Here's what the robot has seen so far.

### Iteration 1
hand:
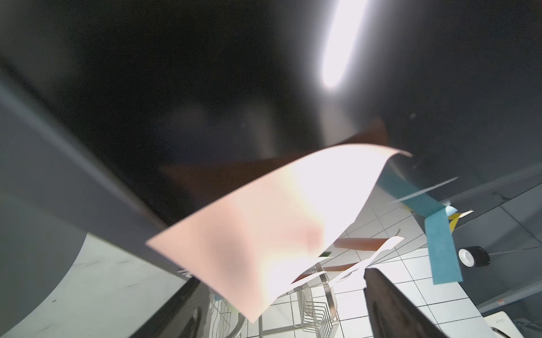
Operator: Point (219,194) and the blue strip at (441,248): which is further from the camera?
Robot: The blue strip at (441,248)
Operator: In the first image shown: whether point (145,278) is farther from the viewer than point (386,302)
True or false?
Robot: True
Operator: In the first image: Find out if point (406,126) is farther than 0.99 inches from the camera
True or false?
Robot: True

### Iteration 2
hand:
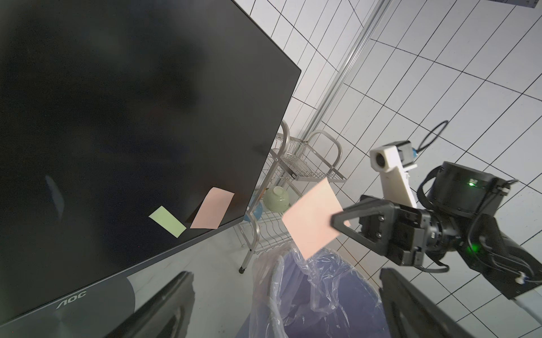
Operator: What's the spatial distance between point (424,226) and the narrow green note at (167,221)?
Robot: 13.2 inches
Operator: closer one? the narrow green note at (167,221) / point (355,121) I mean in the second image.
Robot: The narrow green note at (167,221)

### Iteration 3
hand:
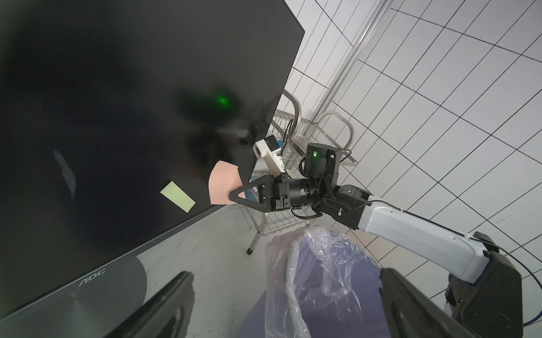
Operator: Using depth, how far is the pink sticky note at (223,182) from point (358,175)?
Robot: 23.6 inches
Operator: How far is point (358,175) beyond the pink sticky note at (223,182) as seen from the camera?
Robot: 16.8 inches
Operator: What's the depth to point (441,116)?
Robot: 22.7 inches
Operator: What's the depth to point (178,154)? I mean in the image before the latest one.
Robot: 9.7 inches

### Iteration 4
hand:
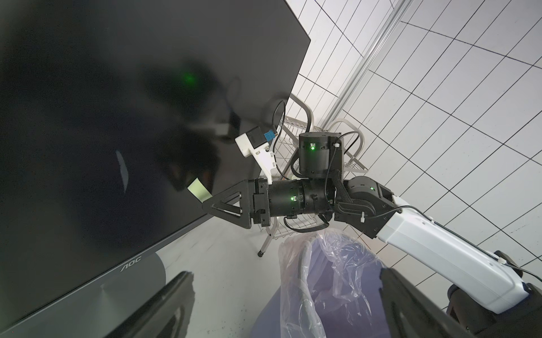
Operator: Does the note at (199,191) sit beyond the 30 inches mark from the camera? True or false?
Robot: False
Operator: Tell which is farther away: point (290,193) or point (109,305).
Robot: Point (109,305)
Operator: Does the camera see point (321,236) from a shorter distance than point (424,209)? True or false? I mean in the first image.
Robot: True
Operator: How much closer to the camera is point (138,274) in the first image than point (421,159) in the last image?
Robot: 12.7 inches
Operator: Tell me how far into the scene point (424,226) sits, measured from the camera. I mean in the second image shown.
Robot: 8.2 inches
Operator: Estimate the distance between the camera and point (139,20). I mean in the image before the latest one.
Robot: 5.7 inches
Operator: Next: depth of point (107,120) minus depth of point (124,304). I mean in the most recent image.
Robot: -7.8 inches
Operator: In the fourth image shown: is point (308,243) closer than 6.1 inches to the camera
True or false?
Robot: False
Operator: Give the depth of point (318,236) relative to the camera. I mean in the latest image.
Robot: 13.2 inches
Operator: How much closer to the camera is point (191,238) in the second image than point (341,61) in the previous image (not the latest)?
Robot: 15.0 inches
